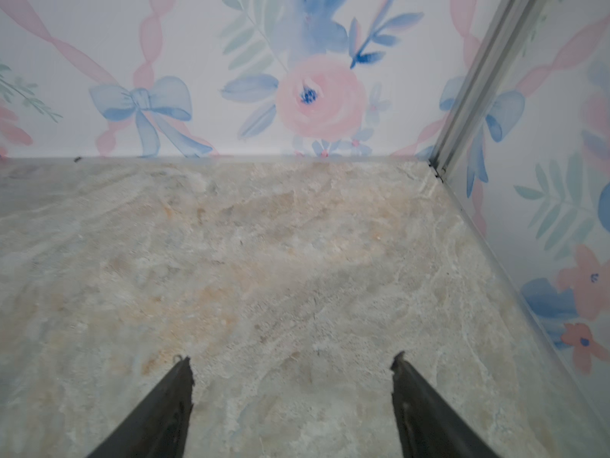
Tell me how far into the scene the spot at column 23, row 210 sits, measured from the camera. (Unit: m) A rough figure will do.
0.34 m
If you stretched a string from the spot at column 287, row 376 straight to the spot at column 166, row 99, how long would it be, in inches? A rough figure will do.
15 in
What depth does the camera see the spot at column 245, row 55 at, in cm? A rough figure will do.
36 cm
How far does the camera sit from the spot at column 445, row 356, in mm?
255 mm
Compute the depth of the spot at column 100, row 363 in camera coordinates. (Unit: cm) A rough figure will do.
23 cm
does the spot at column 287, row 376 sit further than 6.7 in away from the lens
Yes
